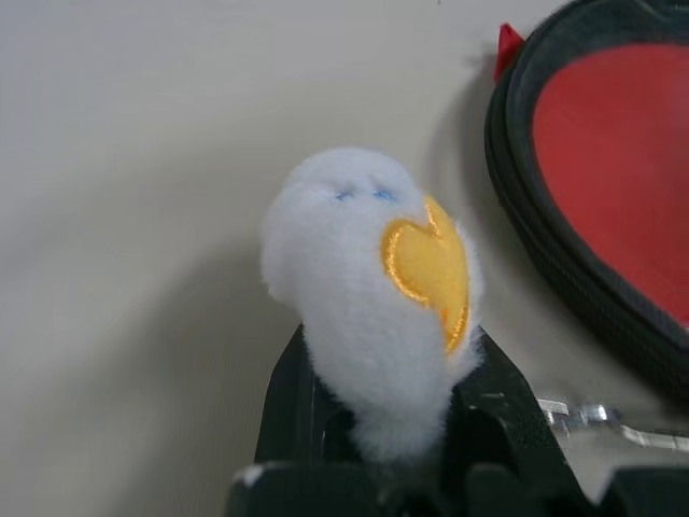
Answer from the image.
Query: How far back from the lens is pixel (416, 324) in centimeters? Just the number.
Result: 6.0
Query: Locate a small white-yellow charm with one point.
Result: (371, 307)
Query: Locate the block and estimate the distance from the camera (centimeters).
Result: block not visible
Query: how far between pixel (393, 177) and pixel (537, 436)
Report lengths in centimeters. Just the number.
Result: 4.7
